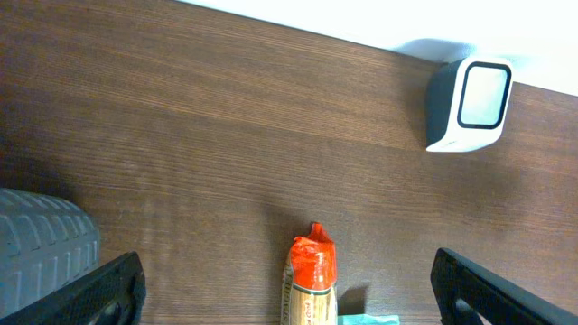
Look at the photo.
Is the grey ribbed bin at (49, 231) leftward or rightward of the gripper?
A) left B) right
A
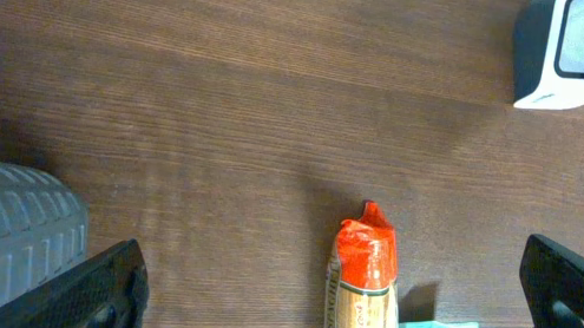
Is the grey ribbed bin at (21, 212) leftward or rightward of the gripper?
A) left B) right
A
